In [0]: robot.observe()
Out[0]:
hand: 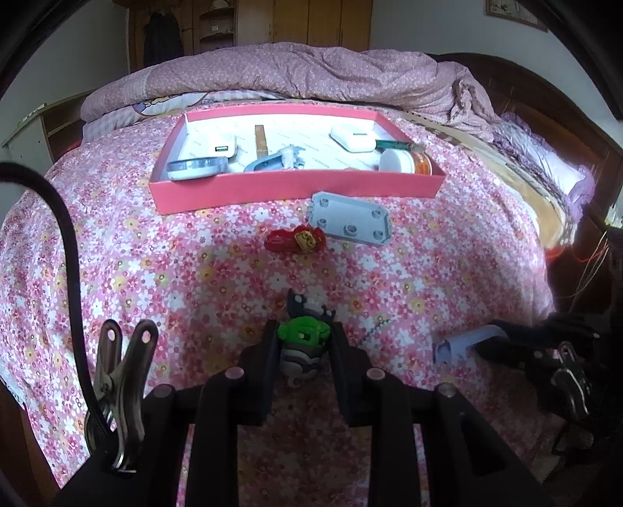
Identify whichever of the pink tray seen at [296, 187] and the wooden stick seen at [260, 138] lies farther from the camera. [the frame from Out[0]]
wooden stick
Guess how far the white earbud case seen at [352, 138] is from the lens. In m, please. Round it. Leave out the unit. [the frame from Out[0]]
0.25
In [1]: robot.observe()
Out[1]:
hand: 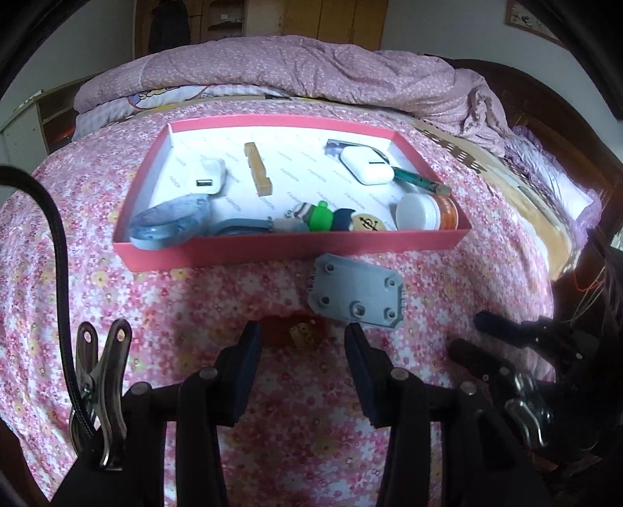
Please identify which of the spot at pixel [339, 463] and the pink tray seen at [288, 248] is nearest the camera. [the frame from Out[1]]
spot at pixel [339, 463]
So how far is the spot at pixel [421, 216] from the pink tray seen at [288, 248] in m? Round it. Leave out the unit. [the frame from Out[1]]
0.11
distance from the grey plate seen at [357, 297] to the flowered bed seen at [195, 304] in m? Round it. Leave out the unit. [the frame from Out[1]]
0.10
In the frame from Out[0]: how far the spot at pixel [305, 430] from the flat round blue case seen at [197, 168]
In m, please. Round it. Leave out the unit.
0.17
